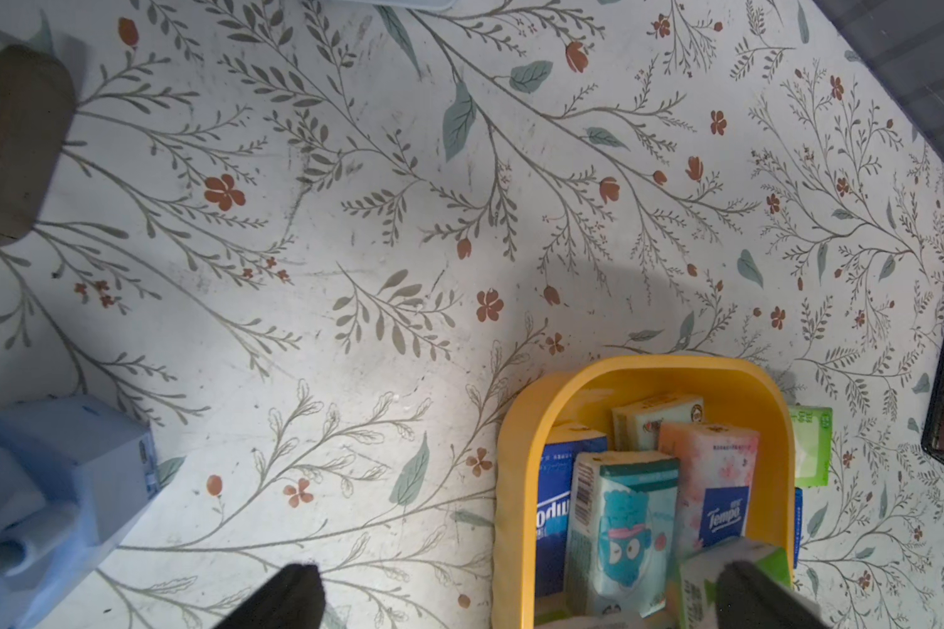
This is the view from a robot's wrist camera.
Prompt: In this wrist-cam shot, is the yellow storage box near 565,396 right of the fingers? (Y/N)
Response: Y.

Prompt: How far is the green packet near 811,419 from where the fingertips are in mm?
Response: 282 mm.

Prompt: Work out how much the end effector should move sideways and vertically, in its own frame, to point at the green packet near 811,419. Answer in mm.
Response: Right by 205 mm, down by 85 mm.

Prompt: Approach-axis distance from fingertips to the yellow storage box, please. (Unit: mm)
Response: 79 mm.

